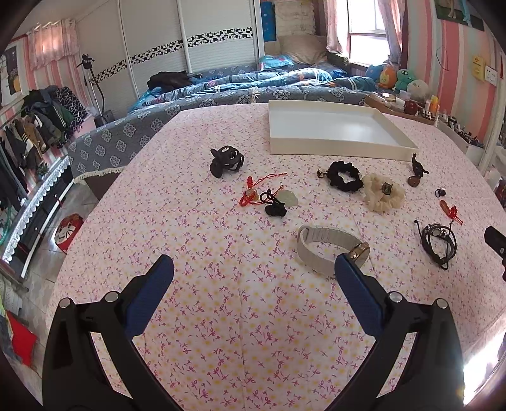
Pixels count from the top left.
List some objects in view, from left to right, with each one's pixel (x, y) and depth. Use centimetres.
1. black hair claw clip: [228, 157]; 29.9 cm
2. red string pendant: [250, 196]; 26.7 cm
3. black hair claw clip: [274, 207]; 24.3 cm
4. white rectangular tray: [298, 127]; 42.3 cm
5. blue blanket: [308, 76]; 128.6 cm
6. beige pillow: [309, 49]; 188.3 cm
7. black scrunchie: [336, 180]; 26.7 cm
8. beige wristwatch: [358, 251]; 15.7 cm
9. beige scrunchie: [376, 200]; 23.2 cm

